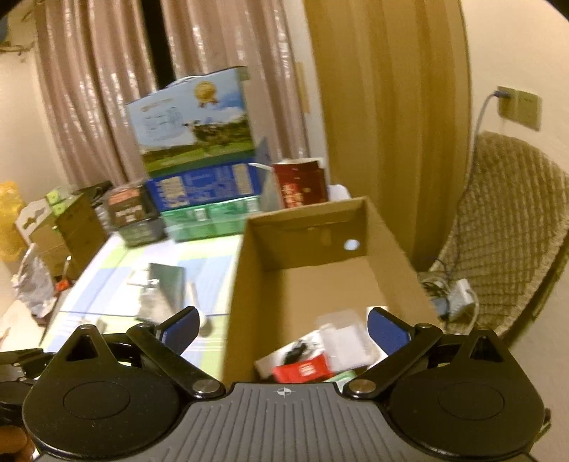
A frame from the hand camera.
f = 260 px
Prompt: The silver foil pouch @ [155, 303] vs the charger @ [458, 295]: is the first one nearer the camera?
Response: yes

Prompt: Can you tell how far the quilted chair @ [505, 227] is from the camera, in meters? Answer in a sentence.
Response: Along the camera's viewing axis, the quilted chair @ [505, 227] is 0.500 m out.

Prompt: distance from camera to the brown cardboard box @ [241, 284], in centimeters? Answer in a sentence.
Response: The brown cardboard box @ [241, 284] lies at roughly 34.8 cm from the camera.

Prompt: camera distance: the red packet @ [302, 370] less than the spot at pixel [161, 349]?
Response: no

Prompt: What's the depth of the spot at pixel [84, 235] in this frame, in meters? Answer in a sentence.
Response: From where the picture was taken, the spot at pixel [84, 235] is about 1.134 m away.

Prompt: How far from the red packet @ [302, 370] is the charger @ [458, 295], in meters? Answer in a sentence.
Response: The straight-line distance between the charger @ [458, 295] and the red packet @ [302, 370] is 0.540 m.

